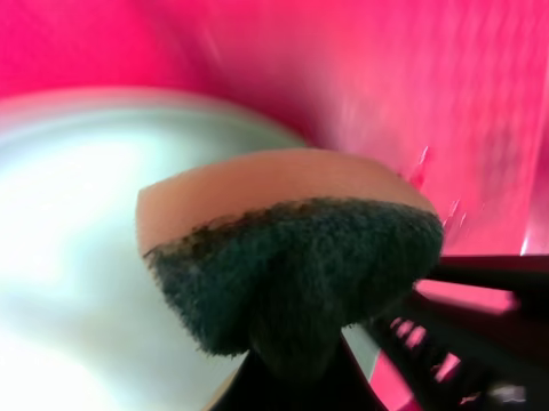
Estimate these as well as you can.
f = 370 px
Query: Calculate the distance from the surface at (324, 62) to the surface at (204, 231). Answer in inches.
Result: 3.7 inches
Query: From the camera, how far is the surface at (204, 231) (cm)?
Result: 6.9 centimetres
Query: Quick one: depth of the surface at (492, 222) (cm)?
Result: 22.3 centimetres
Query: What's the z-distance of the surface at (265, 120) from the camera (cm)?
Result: 13.0 centimetres
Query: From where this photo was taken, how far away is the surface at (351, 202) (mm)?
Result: 73 millimetres
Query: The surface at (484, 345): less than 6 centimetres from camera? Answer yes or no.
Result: no
